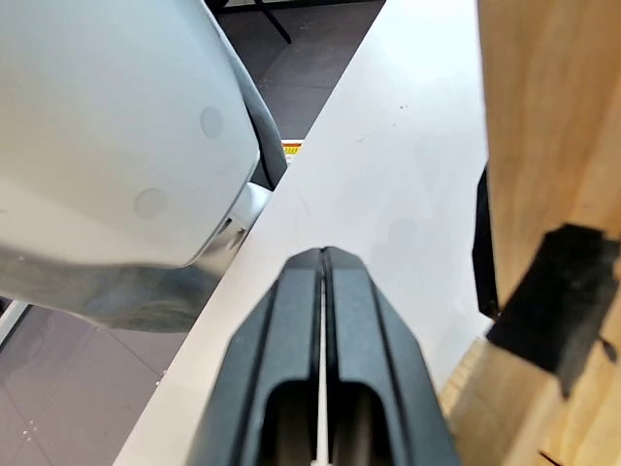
Input: Range to the point at <152, 140>?
Output: The camera depth at the point at <152, 140> is 16.8 centimeters.
Input: Can you tell how far the point at <354, 144> is from the camera?
Output: The estimated depth of the point at <354, 144> from the camera is 28.7 centimeters.
Input: What's the front-to-back distance from the point at <552, 46> to the point at <436, 119>, relative to the camera?
Output: The point at <436, 119> sits deeper in the scene than the point at <552, 46>, by 22.7 centimeters.
Input: The point at <383, 217> and the point at <29, 174>: which one is nearer to the camera?
Output: Of the two, the point at <383, 217> and the point at <29, 174>, the one nearest the camera is the point at <29, 174>.
Input: Is the gap between the camera and the point at <434, 219> smaller than 10 centimeters?
Output: no
